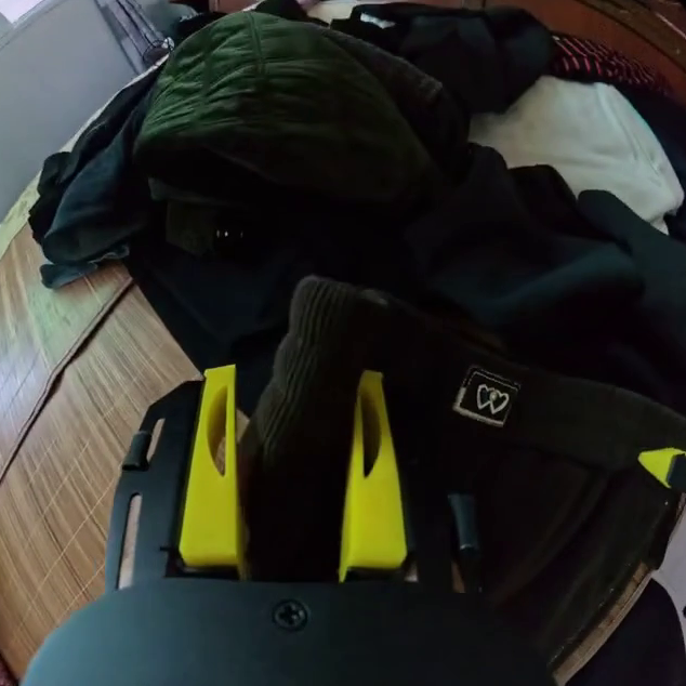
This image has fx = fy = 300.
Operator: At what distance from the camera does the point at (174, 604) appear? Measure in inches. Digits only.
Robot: 1.4
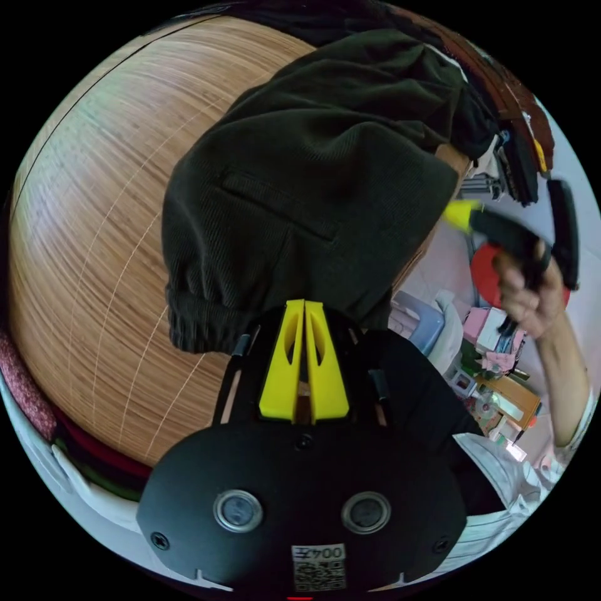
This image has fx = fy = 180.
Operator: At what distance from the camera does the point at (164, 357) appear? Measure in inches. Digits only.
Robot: 7.5
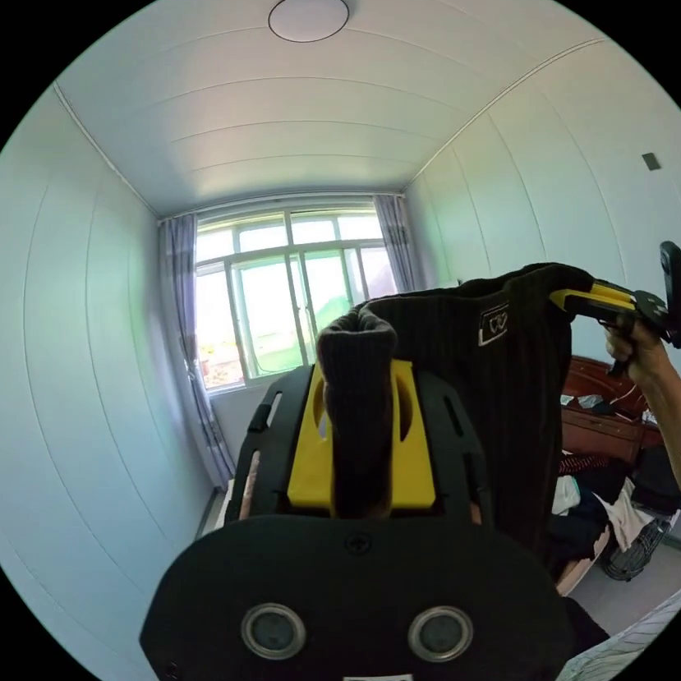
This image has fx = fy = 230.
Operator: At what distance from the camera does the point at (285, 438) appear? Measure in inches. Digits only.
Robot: 3.0
